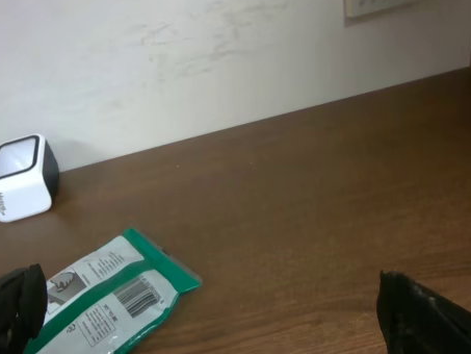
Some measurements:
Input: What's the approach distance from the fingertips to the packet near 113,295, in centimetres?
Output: 16.1
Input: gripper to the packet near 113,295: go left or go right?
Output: left
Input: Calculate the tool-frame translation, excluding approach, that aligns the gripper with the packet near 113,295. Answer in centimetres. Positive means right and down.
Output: (-8.4, 16.7)
